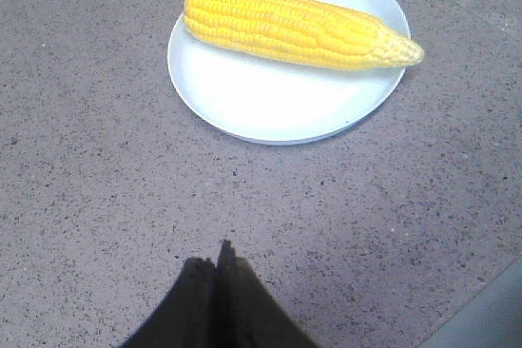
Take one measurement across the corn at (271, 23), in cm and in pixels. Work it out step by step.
Actual span ≈ 18.0 cm
Edge pixels: (184, 3), (421, 59)
Span in the image = √((421 - 184)² + (59 - 3)²) = 244 px
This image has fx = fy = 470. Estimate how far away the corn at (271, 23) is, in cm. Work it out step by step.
Distance from the camera = focal length × actual span / span in the image = 470 × 18.0 / 244 = 34.7 cm
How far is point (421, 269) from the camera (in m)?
0.284
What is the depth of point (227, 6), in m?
0.350
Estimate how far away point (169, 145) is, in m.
0.354
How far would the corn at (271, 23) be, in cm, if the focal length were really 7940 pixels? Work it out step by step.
Distance from the camera = focal length × actual span / span in the image = 7940 × 18.0 / 244 = 585.7 cm
